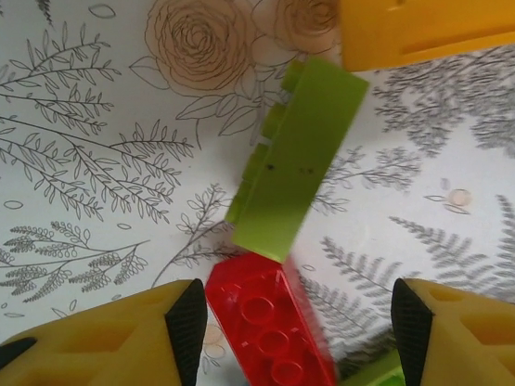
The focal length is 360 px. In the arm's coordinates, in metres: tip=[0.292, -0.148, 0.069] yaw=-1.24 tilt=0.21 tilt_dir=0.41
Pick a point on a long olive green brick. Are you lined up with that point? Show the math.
Long olive green brick: pixel (298, 159)
Where the gripper would land: (299, 252)
Offset right in the image ≈ 0.000 m
Offset up in the image ≈ 0.032 m
Image right, in the arm's axes = (cos(yaw), sin(yaw)) = (cos(-1.24), sin(-1.24)) = (0.325, -0.946)
Image up, in the arm's axes = (-sin(yaw), cos(yaw)) = (0.946, 0.325)
Move = offset right × image right + offset up × image up = 0.000 × (0.325, -0.946) + 0.032 × (0.946, 0.325) = (0.030, 0.010) m
Goal = tip + move = (0.292, -0.148) + (0.030, 0.010) = (0.322, -0.138) m
Length of the move = √(0.030² + 0.010²) = 0.032 m
Lined up (within 0.02 m)? 0.032 ≥ 0.02, so no
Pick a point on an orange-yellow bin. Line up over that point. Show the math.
Orange-yellow bin: pixel (456, 16)
Where the gripper would land: (299, 252)
Offset right in the image ≈ 0.041 m
Offset up in the image ≈ 0.070 m
Image right, in the arm's axes = (cos(yaw), sin(yaw)) = (cos(-1.24), sin(-1.24)) = (0.325, -0.946)
Image up, in the arm's axes = (-sin(yaw), cos(yaw)) = (0.946, 0.325)
Move = offset right × image right + offset up × image up = 0.041 × (0.325, -0.946) + 0.070 × (0.946, 0.325) = (0.080, -0.016) m
Goal = tip + move = (0.292, -0.148) + (0.080, -0.016) = (0.372, -0.164) m
Length of the move = √(0.080² + (-0.016)²) = 0.082 m
Already lined up (within 0.02 m)? 0.082 ≥ 0.02, so no
